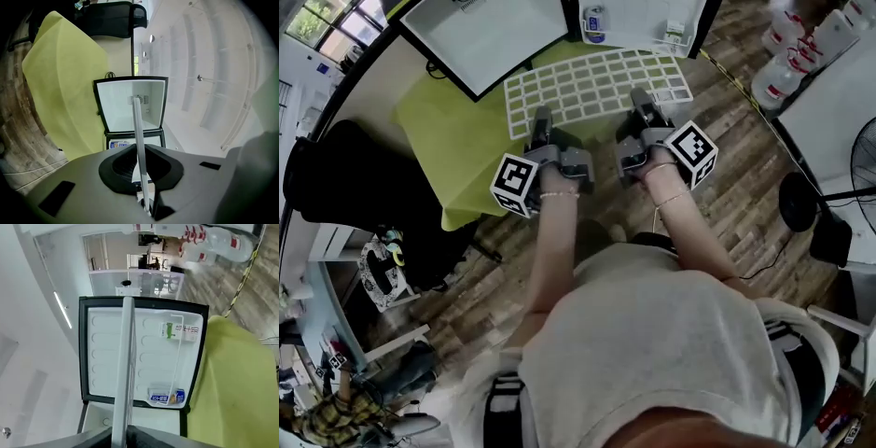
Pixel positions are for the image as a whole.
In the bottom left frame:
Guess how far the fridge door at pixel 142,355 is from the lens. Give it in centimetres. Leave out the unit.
41.6
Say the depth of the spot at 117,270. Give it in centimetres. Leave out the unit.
310.7
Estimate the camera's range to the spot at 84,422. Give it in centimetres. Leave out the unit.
38.1
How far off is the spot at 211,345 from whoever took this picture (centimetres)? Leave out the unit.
46.3
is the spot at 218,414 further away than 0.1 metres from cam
Yes
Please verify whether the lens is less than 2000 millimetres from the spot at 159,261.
No
